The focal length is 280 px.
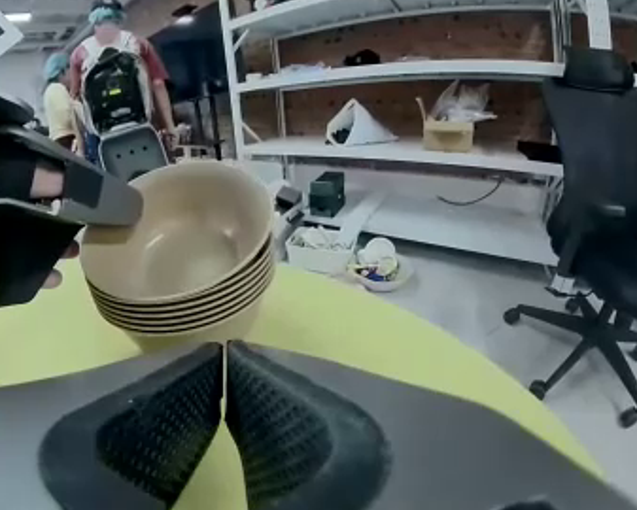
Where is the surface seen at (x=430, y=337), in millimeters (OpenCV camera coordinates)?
(81, 59, 215)

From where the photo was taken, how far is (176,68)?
6.485 feet

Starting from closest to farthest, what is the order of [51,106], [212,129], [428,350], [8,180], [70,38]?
[8,180], [428,350], [51,106], [212,129], [70,38]

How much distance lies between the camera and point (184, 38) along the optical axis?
1.80 m

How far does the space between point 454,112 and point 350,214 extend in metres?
0.82

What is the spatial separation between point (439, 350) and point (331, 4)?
5.873ft

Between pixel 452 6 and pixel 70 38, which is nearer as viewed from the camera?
pixel 452 6

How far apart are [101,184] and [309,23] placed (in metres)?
2.19

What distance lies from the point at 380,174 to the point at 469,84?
0.94 metres

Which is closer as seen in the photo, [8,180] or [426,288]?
[8,180]

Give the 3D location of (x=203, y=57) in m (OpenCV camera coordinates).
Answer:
(-0.850, -1.594, 1.837)

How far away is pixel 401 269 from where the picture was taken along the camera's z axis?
1553mm

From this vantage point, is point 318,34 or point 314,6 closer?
point 314,6

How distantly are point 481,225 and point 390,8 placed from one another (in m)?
1.43

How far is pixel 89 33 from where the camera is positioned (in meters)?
2.67

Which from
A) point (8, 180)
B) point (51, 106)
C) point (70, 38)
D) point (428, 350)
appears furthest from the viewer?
point (70, 38)

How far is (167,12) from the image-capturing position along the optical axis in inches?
84.75

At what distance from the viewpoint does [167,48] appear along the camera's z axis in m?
1.90

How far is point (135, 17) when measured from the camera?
2.33 meters

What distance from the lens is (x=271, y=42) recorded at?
76.55 inches

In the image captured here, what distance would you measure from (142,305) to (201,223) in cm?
8.0

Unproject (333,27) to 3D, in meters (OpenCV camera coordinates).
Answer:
(0.219, -1.650, 1.780)

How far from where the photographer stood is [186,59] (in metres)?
1.90
